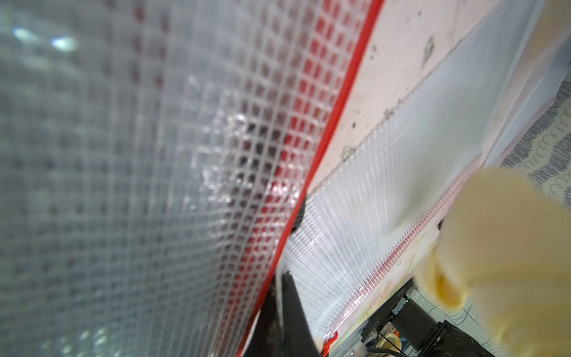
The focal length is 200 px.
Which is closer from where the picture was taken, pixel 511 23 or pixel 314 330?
pixel 511 23

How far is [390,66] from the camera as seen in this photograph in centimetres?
6.3

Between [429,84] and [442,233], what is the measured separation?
10.3 centimetres

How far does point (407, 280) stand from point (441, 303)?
32.5 centimetres

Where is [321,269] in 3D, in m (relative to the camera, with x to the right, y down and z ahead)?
(0.023, 0.052, 0.116)

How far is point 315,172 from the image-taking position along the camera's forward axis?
0.225 feet

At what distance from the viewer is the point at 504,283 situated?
0.11 meters

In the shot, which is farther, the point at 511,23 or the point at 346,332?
the point at 346,332

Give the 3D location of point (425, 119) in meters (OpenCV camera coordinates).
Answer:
(0.066, -0.023, 0.092)

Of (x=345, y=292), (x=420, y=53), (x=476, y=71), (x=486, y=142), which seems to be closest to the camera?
(x=420, y=53)

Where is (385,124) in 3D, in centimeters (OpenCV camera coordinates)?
(4.1, -1.8, 7.8)

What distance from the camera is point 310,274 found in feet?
0.37

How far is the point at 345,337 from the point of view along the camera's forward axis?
0.922 feet

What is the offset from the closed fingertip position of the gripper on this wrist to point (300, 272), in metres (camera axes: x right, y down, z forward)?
(0.010, -0.002, 0.008)

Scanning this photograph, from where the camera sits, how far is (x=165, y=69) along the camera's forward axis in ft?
0.13

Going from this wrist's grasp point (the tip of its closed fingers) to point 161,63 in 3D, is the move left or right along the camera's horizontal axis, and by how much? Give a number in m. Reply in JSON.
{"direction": "left", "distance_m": 0.023}

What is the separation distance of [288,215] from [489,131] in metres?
0.23

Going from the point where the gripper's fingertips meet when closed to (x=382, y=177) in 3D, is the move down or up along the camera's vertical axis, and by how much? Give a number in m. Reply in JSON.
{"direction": "up", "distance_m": 0.049}

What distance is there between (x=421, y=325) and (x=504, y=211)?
1.212 ft

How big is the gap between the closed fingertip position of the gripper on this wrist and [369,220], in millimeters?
62

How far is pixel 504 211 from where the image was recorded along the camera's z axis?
114mm

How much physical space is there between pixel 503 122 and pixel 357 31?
259mm

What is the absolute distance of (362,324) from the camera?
32.4 cm

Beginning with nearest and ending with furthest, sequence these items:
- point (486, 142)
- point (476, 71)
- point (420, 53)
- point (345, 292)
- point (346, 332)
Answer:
point (420, 53) → point (476, 71) → point (345, 292) → point (486, 142) → point (346, 332)

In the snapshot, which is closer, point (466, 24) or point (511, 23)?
point (466, 24)

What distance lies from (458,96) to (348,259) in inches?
4.12

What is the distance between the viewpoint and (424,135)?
10.0 centimetres
